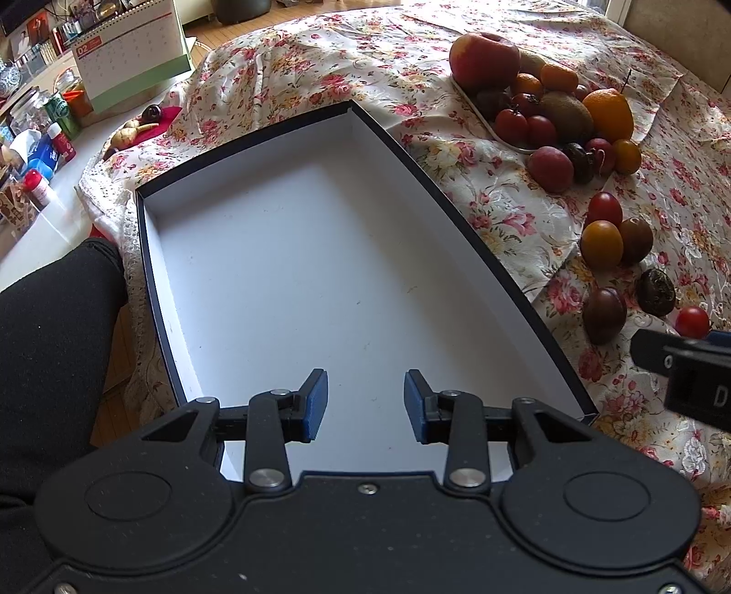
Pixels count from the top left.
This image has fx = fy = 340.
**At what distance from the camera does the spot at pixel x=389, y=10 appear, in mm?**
597 mm

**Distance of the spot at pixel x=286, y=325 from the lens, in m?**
0.228 m

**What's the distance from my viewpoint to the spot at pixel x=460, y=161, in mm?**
251 mm

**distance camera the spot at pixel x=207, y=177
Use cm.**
26.5 cm

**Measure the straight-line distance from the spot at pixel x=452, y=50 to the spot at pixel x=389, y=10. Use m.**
0.540 m

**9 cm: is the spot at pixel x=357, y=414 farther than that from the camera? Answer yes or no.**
yes

